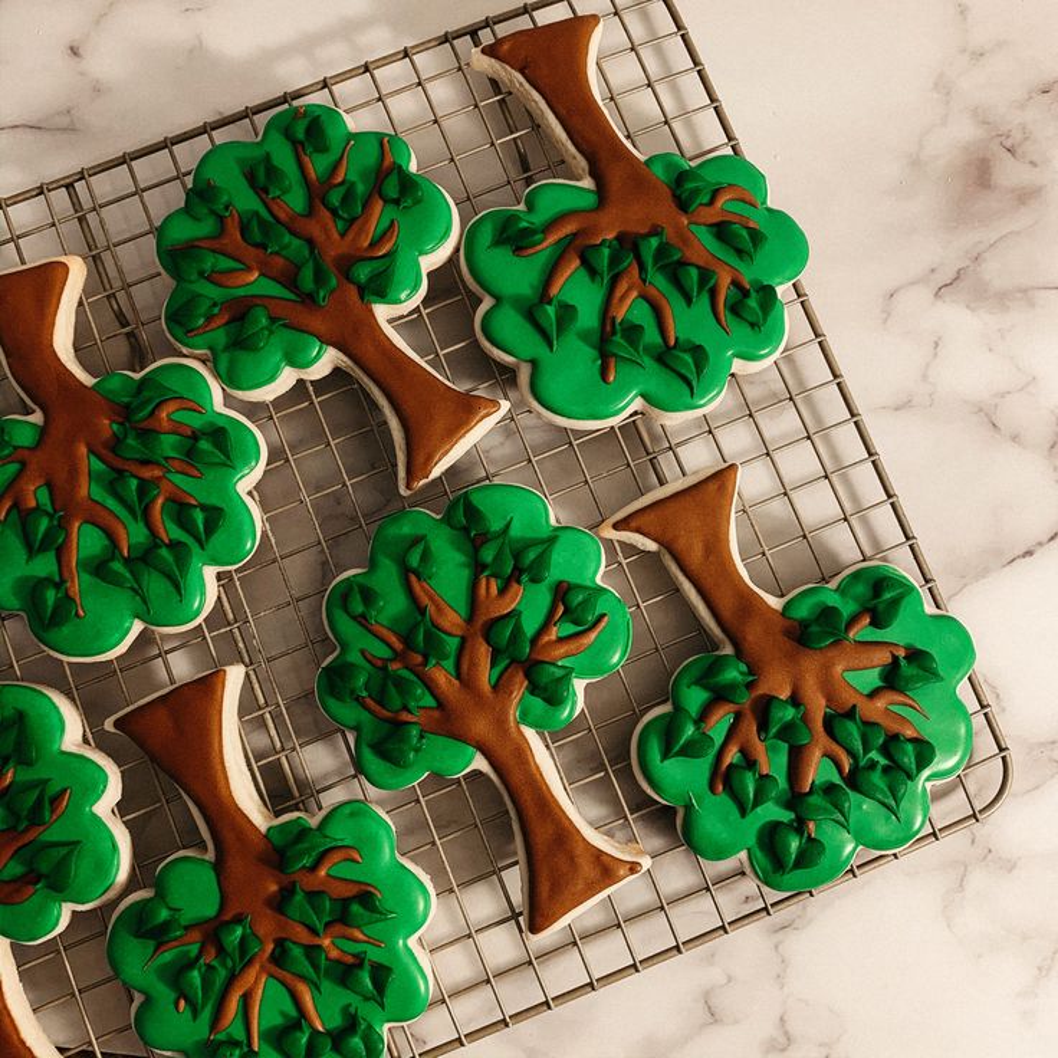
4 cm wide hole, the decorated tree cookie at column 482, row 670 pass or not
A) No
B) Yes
A
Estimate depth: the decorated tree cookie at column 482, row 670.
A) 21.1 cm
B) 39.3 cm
B
